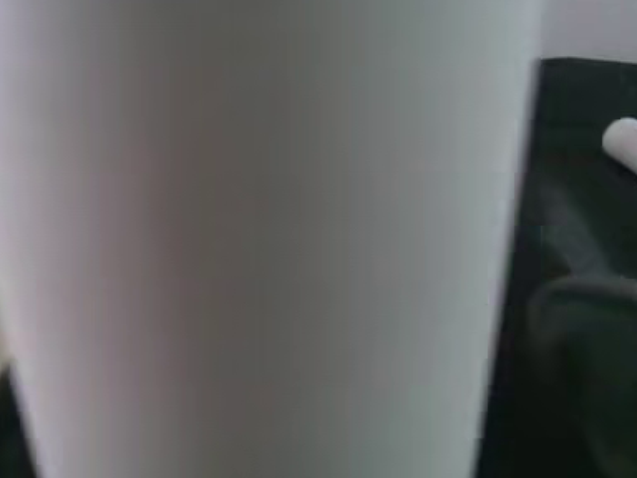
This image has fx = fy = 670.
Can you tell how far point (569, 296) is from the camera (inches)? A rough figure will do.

3 inches

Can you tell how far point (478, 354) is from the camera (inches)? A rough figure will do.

2 inches

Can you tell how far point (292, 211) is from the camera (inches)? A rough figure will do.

2 inches

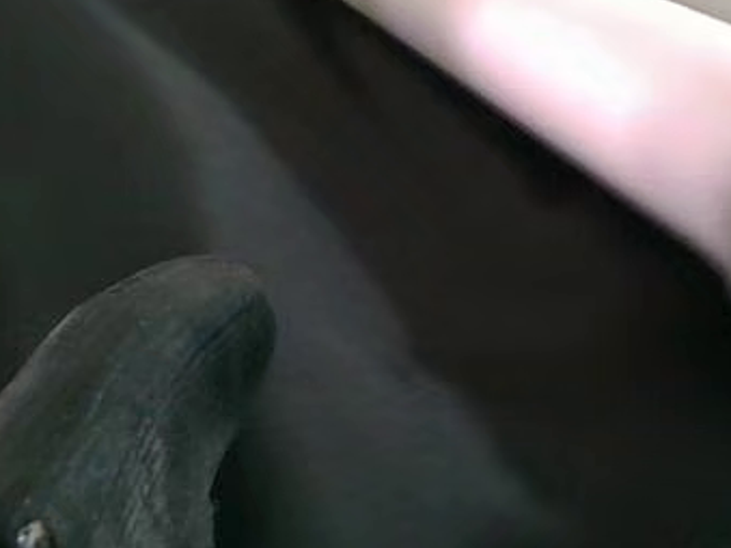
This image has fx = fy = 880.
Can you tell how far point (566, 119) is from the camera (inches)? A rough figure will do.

5 inches

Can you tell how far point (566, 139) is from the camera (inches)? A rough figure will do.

5 inches

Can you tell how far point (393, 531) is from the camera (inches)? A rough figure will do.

4 inches

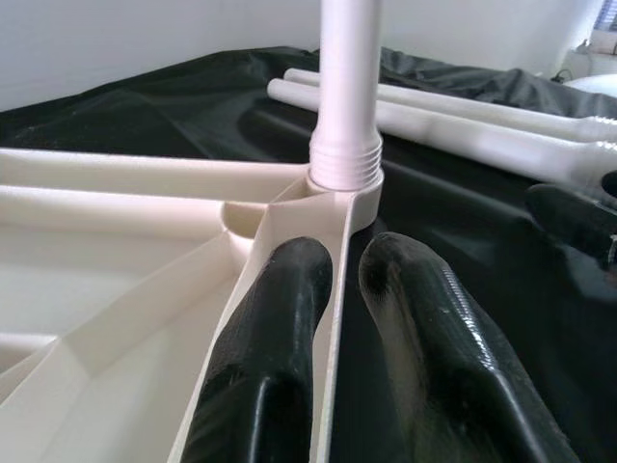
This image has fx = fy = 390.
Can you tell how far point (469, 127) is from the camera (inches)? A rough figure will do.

14 inches

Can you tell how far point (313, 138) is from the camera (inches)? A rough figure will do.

10 inches

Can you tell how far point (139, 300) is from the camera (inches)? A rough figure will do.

7 inches

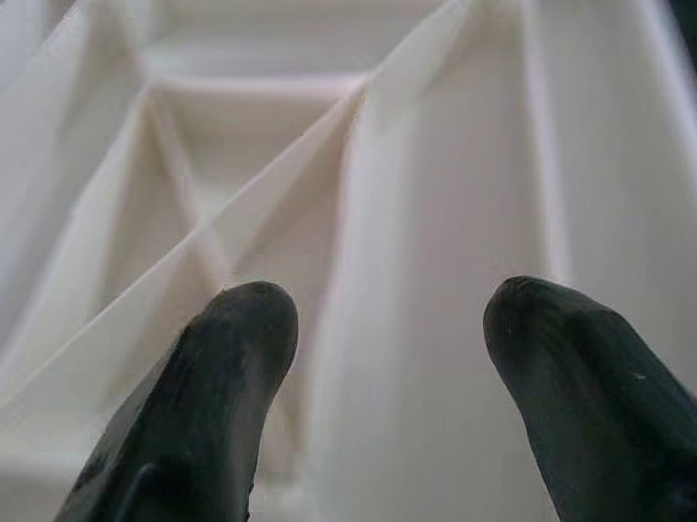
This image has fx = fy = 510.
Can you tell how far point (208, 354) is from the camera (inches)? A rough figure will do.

3 inches

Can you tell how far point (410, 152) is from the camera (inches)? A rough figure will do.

6 inches

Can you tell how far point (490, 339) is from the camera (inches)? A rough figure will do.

4 inches

